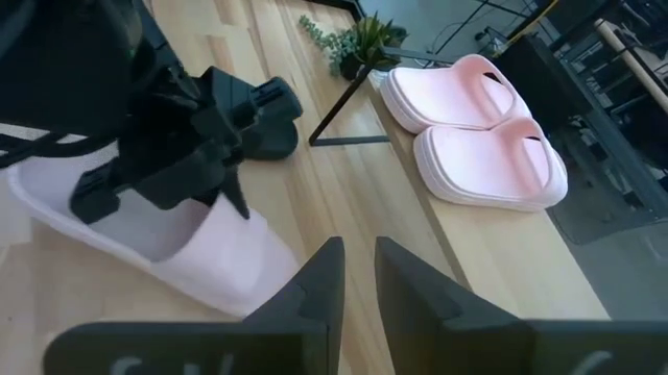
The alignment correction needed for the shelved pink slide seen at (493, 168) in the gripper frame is 0.162 metres right and 0.051 metres down.
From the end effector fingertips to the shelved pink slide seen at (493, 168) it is 0.302 metres.
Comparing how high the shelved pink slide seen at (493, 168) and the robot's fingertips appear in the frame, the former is higher.
